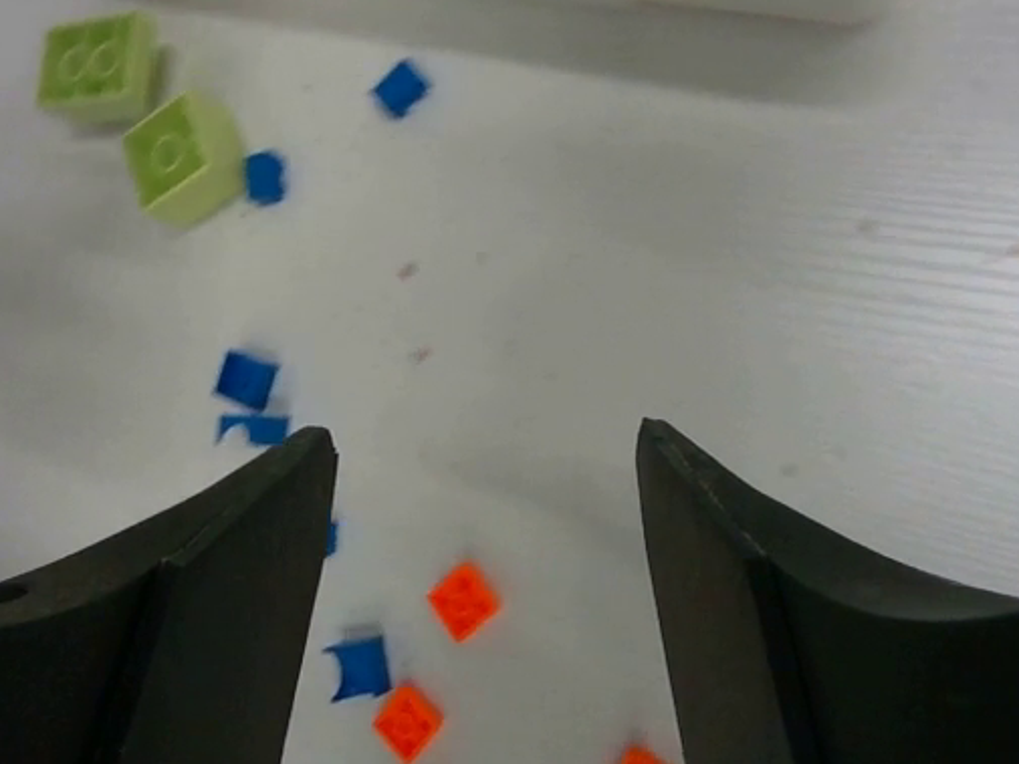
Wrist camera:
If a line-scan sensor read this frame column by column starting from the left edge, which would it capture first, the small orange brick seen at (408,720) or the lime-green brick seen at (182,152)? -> the lime-green brick
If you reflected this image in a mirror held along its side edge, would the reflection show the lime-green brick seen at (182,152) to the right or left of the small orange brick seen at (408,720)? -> right
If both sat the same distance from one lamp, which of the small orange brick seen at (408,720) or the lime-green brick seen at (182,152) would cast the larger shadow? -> the lime-green brick
